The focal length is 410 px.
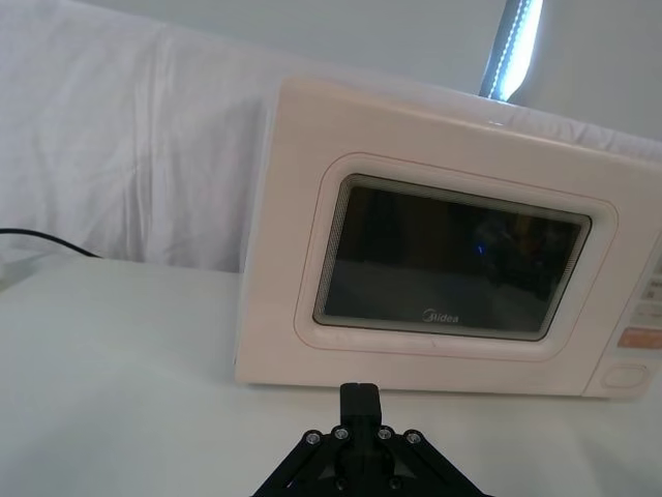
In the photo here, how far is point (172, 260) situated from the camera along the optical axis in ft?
2.023

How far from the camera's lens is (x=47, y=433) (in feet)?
0.870

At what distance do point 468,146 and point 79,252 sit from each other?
515mm

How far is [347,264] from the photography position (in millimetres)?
314

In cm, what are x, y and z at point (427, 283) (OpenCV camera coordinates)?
(7.7, 2.9, 33.8)

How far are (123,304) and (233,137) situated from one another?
272 mm

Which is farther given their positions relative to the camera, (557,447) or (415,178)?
(557,447)

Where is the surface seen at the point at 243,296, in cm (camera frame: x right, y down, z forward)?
(-7.1, 3.8, 32.1)

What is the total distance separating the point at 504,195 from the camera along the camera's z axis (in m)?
0.314

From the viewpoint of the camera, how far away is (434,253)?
328mm

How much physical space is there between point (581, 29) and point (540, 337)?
2.407ft

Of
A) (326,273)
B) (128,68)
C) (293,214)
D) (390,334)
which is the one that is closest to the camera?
(293,214)

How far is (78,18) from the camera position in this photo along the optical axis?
49.8 cm

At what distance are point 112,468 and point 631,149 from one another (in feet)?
2.831

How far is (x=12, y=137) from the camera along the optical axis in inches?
20.38

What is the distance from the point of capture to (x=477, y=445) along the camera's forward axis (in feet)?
1.090

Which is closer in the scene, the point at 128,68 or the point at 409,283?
the point at 409,283

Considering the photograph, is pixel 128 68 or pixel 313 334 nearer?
pixel 313 334

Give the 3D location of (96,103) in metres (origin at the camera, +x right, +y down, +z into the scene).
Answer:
(-0.307, -0.188, 0.526)

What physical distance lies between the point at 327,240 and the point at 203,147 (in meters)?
0.353

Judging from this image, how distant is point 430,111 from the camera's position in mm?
285

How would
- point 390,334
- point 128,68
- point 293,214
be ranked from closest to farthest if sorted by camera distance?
point 293,214 < point 390,334 < point 128,68

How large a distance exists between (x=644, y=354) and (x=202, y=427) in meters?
0.425
